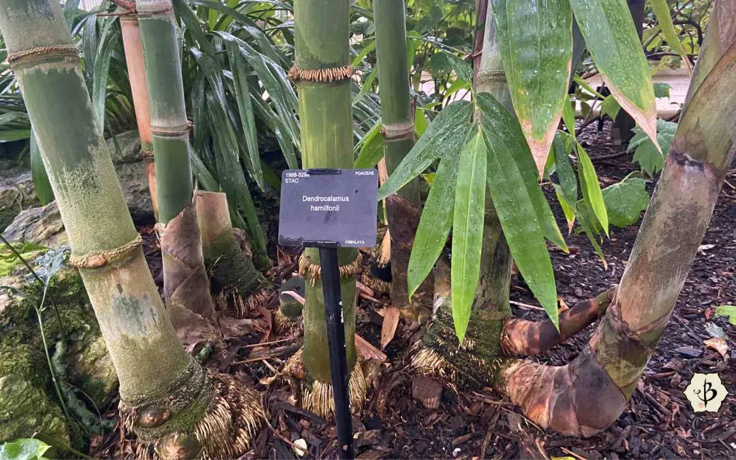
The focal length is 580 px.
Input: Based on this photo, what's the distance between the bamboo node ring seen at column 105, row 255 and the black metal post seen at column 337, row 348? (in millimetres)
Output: About 294 millimetres.
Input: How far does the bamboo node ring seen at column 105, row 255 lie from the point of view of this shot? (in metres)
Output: About 0.673 metres.
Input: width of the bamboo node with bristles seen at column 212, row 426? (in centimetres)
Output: About 13.9 centimetres.
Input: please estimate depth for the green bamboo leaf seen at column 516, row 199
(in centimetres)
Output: About 64.9 centimetres.
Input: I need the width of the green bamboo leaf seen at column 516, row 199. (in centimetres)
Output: About 5.4 centimetres.
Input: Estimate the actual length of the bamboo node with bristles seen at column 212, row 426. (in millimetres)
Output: About 195 millimetres.
